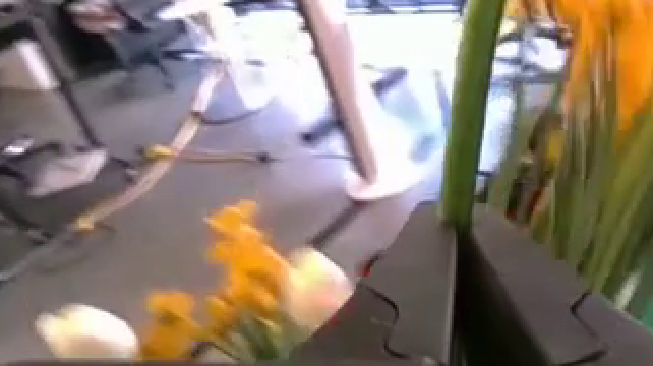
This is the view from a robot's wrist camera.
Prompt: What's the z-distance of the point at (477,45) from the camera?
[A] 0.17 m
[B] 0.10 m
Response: B

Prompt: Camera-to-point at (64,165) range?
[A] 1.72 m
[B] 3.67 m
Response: B

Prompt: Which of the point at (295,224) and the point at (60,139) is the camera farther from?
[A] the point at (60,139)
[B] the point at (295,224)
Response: A

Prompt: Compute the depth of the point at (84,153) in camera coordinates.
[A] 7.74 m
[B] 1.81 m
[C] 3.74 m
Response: C

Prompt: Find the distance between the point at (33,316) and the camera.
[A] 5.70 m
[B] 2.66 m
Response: B

